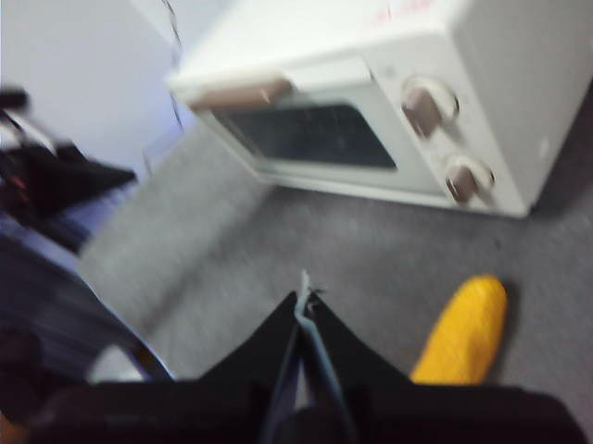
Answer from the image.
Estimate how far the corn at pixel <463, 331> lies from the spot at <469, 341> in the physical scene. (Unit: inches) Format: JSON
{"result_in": 0.3}
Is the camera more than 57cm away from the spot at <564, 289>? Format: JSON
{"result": false}
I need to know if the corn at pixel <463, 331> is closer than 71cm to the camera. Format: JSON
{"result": true}
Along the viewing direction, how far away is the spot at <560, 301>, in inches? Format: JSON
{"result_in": 11.6}
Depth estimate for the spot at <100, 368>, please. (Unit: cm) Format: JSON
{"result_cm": 57.0}
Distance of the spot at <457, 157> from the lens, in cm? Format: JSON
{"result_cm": 29.3}
